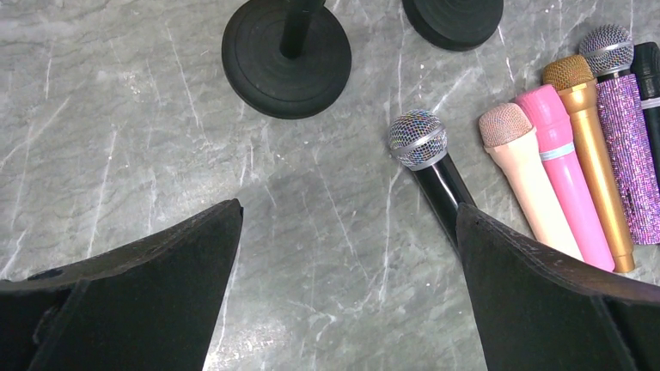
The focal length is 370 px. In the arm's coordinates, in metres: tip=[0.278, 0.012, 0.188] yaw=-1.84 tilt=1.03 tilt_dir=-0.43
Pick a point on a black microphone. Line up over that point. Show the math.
Black microphone: at (649, 68)
Spot straight below the gripper: (301, 210)
Error right in the image ≈ 0.362 m
Error up in the image ≈ 0.157 m
Image right, in the arm's axes = (cos(yaw), sin(yaw)) = (cos(-1.84), sin(-1.84)) = (-0.266, -0.964)
Image up, in the arm's axes = (-sin(yaw), cos(yaw)) = (0.964, -0.266)
Move = error right × image right + error up × image up = 0.362 × (-0.266, -0.964) + 0.157 × (0.964, -0.266) = (0.055, -0.391) m
New position = tip + move = (0.278, 0.012) + (0.055, -0.391) = (0.333, -0.379) m
Length of the move = √(0.055² + (-0.391)²) = 0.395 m
Lined up before moving (within 0.02 m)? 0.395 ≥ 0.02, so no
